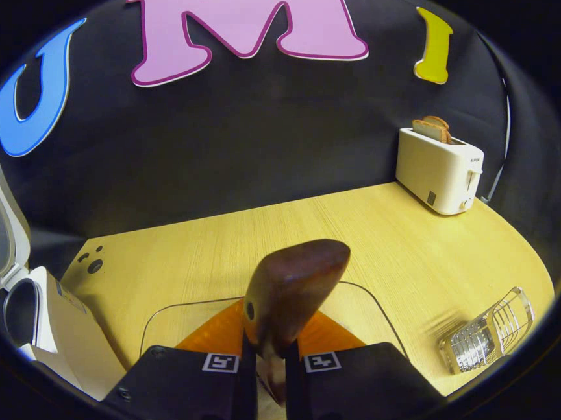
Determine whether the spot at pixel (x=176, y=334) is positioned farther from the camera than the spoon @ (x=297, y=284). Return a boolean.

true

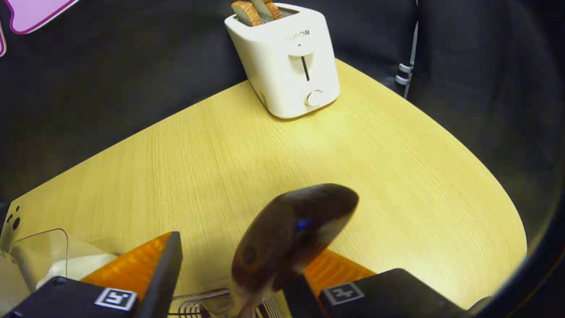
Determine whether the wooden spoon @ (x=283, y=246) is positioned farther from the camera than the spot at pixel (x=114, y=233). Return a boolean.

false

